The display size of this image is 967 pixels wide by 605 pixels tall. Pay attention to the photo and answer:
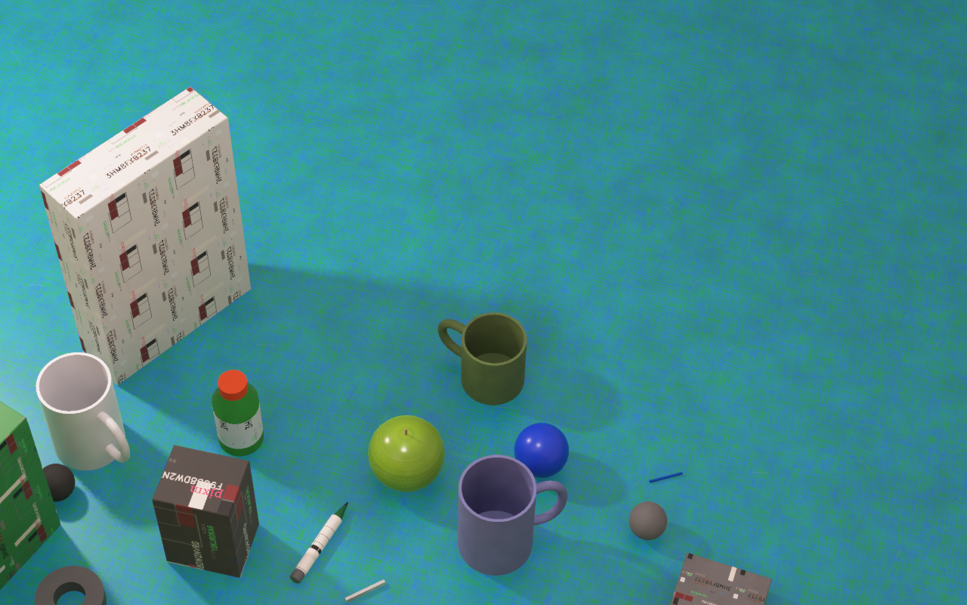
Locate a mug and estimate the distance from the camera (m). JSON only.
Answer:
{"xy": [88, 426], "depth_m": 1.941}

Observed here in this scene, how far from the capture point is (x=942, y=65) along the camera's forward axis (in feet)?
7.818

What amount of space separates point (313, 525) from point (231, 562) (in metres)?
0.104

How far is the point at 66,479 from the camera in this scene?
1.957m

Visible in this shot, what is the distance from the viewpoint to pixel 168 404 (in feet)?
6.742

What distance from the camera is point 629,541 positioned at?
1963 millimetres

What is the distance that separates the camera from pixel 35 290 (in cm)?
214.5

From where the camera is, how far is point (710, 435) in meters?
2.043

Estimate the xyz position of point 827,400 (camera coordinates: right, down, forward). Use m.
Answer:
(0.379, 0.108, 2.073)

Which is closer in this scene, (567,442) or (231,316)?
(567,442)

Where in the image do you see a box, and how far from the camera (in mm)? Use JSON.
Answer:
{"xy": [206, 510], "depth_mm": 1833}

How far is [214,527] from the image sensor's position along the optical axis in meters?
1.855

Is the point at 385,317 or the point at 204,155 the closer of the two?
the point at 204,155

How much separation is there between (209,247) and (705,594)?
644 mm

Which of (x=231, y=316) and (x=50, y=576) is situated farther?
(x=231, y=316)

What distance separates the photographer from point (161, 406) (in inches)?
80.85

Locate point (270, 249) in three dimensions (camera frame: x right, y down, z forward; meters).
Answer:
(-0.248, -0.061, 2.186)

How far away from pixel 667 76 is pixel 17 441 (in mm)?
970

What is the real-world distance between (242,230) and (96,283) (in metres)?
0.200
